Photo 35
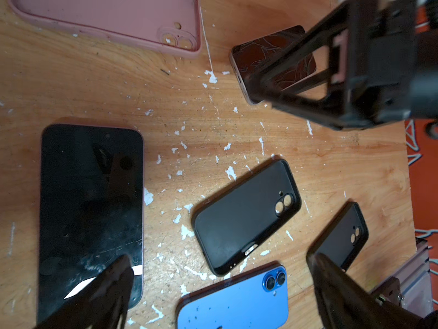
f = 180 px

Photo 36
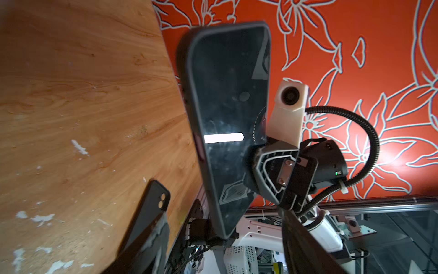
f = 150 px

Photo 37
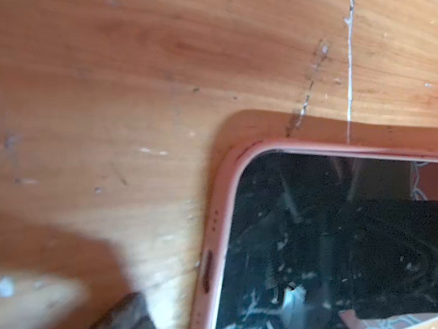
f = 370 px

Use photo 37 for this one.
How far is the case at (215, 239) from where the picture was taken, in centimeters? 12.0 cm.
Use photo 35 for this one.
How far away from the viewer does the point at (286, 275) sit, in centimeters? 26.1 cm.
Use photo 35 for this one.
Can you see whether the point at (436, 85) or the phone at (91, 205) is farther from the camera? The phone at (91, 205).
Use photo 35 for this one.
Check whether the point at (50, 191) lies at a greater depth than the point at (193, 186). No.
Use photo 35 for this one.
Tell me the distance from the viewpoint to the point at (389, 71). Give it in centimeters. 10.4 cm.
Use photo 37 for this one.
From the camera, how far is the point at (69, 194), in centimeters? 10.6 cm.
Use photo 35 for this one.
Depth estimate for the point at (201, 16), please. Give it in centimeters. 20.9 cm.
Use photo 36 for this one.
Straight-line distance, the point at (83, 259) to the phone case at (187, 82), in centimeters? 30.3 cm.
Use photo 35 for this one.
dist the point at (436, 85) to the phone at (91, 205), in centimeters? 25.3 cm.
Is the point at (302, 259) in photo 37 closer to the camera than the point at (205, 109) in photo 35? Yes.
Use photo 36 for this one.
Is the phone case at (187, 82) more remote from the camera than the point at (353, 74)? No.
